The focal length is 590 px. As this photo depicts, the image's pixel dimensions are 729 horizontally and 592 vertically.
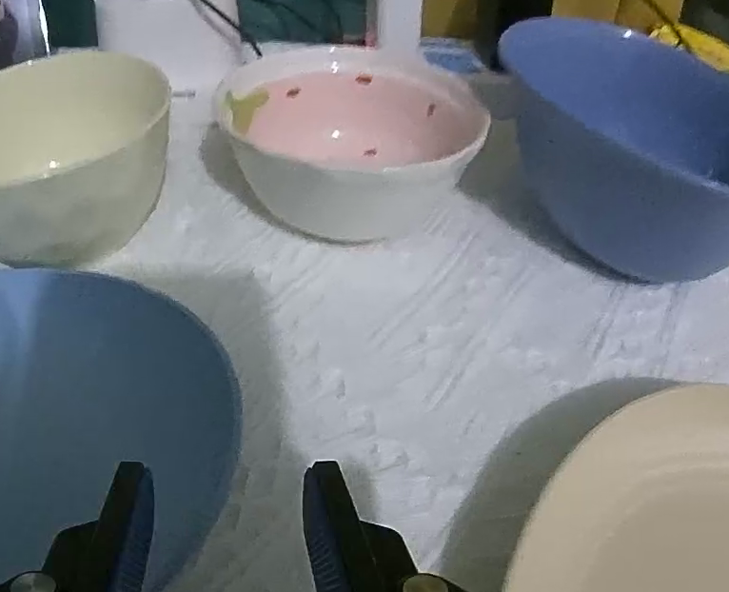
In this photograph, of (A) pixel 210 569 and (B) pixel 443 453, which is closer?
(A) pixel 210 569

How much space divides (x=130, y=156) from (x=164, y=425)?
0.334 feet

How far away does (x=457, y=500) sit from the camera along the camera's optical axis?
0.596ft

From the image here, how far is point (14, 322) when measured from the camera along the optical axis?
0.195 meters

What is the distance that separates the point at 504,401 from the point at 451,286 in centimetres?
6.1

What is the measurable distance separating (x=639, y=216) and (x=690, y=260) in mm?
39

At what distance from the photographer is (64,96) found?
0.840 feet

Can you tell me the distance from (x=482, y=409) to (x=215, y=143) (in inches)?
8.23

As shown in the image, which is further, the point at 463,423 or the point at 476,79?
the point at 476,79

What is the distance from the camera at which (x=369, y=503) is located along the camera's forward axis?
0.178 meters

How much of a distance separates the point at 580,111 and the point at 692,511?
210 mm

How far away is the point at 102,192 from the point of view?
7.94 inches

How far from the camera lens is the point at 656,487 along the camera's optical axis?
0.611 feet

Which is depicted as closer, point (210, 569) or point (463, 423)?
point (210, 569)

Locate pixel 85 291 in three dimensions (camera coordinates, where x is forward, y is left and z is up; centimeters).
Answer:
(19.8, 10.2, 0.2)

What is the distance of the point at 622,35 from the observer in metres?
0.283

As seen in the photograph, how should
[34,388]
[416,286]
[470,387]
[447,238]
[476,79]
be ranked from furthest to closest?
[476,79]
[447,238]
[416,286]
[470,387]
[34,388]

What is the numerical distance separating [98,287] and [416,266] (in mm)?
134

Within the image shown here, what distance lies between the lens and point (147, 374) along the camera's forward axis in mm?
180

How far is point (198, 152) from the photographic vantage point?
1.011ft

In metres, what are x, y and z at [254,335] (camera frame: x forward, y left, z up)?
(0.222, 0.042, -0.015)

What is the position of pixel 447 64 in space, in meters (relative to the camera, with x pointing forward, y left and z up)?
(0.363, -0.060, 0.150)

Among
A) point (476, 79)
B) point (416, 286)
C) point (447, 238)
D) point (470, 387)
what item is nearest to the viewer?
point (470, 387)
